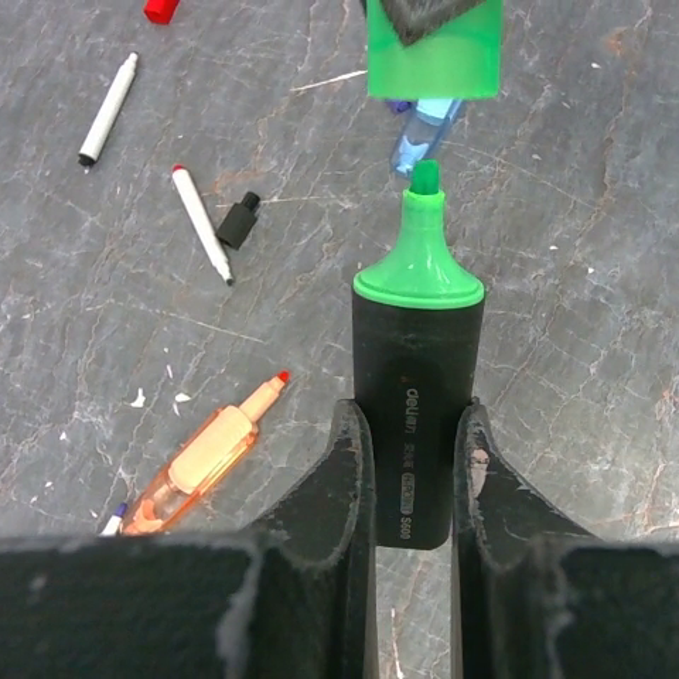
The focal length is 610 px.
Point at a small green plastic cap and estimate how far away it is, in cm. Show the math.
Location: (450, 67)
Edges: (368, 50), (501, 50)
Size in the image = 501 - 368 = 133 px
Physical size ~ 2.5 cm
Distance = focal length * physical size / size in the image = 610 * 2.5 / 133 = 11.5 cm
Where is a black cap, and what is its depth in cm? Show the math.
Location: (232, 229)
Edges: (225, 244), (256, 193)
Size in the image = sqrt((256 - 225)**2 + (244 - 193)**2) = 60 px
Physical size ~ 3.6 cm
Distance = focal length * physical size / size in the image = 610 * 3.6 / 60 = 36.6 cm
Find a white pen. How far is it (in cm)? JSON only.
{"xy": [103, 120], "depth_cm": 38.1}
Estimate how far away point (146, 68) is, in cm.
39.8
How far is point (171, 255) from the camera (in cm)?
36.1
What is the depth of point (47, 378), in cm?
34.7
